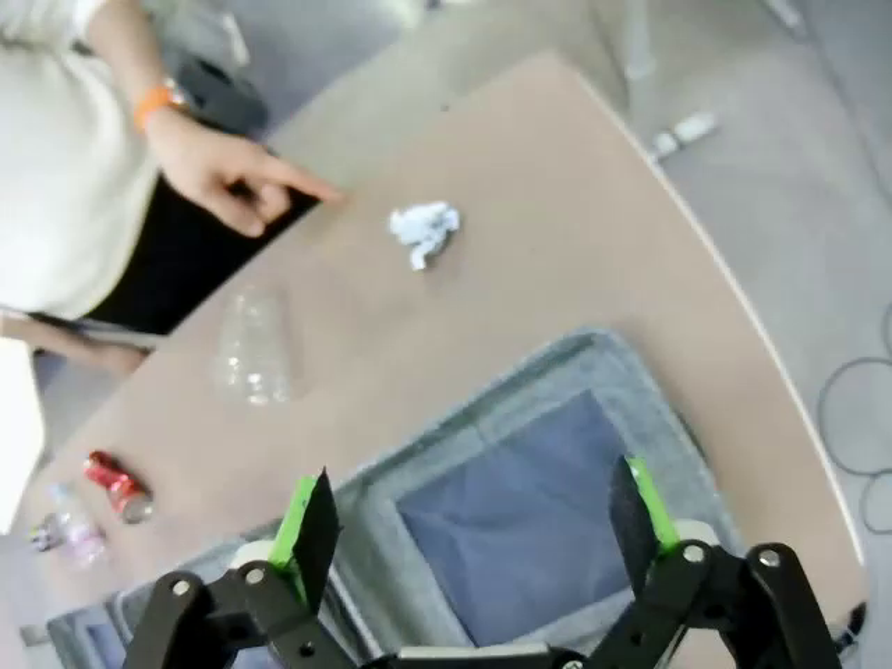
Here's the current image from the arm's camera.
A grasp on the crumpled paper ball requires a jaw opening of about 5.8 centimeters.
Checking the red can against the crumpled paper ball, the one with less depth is the crumpled paper ball.
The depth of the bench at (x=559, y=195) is 43.0 centimeters.
